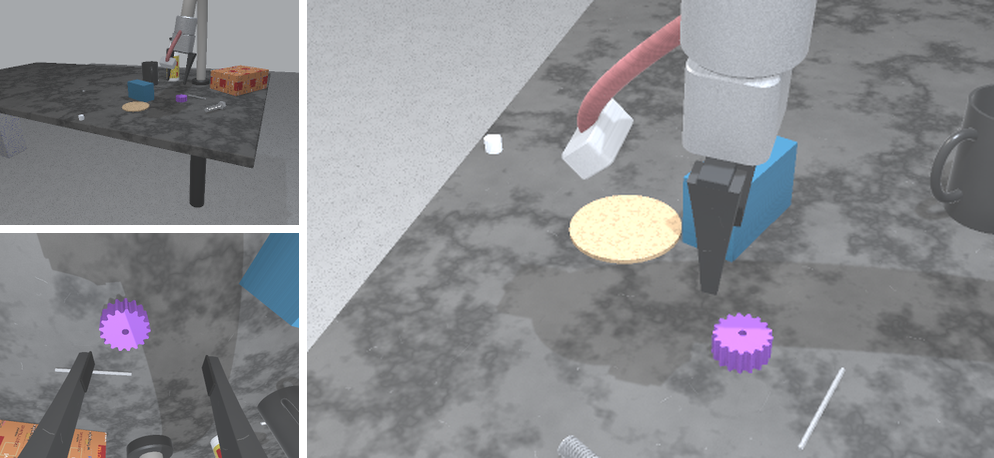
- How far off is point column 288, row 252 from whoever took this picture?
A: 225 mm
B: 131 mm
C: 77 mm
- B
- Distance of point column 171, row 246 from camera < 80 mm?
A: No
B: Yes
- A
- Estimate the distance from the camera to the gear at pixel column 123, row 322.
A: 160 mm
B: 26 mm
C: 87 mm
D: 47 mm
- A
